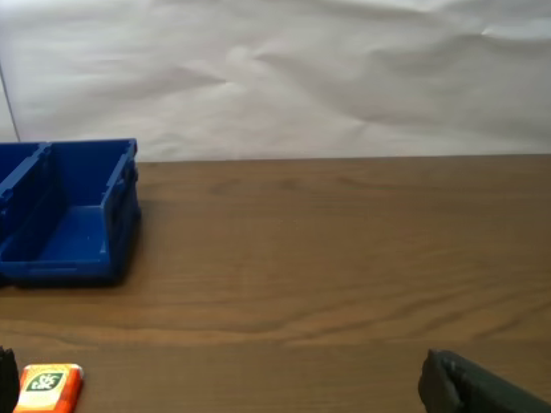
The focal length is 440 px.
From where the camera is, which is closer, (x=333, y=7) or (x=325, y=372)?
(x=325, y=372)

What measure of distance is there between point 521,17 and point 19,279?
0.604 meters

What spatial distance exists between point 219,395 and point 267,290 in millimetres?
114

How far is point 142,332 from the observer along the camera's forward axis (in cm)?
32.4

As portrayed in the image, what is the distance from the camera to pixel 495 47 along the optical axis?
55.2cm

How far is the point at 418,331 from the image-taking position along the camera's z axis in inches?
13.57

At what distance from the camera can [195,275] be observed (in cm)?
39.0

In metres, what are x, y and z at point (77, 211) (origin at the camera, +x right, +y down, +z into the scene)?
(-0.225, 0.006, 0.473)

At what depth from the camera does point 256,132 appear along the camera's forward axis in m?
0.554

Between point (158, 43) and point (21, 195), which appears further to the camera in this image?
point (158, 43)

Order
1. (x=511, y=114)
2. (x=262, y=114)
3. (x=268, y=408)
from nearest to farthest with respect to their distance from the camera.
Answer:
(x=268, y=408) → (x=262, y=114) → (x=511, y=114)

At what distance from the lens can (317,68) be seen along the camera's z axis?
1.701 feet

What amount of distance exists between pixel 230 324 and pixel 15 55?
1.339ft

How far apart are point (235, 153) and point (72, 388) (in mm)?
368

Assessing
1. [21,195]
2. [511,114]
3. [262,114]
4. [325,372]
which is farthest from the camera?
[511,114]

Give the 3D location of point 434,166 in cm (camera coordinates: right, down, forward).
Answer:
(21.4, -5.4, 62.2)

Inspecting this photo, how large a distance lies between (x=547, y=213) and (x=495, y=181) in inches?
3.26

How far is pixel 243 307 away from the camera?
1.168 ft

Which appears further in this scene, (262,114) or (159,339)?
(262,114)

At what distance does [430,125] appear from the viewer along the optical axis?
59.3cm

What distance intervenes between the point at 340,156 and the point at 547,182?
0.260 meters

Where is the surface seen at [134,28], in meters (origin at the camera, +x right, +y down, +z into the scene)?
(-0.159, -0.200, 0.477)

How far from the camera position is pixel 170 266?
0.400 meters
